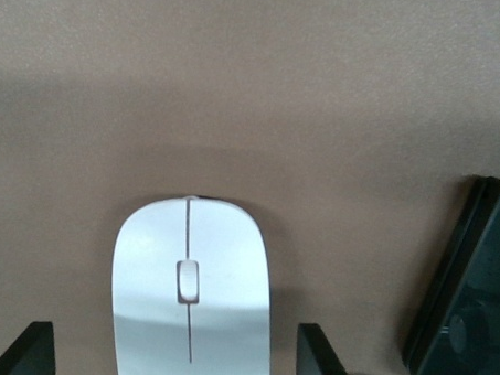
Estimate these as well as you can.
Question: In the gripper frame, how far must I translate up or down so I'm aligned with the mouse at (190, 331)?
Answer: Up by 0.013 meters

Question: Give the horizontal offset in the image from the fingertips to the mouse at (190, 331).
Answer: Right by 0.006 meters

Question: depth from camera for the mouse at (190, 331)
Answer: 0.150 meters

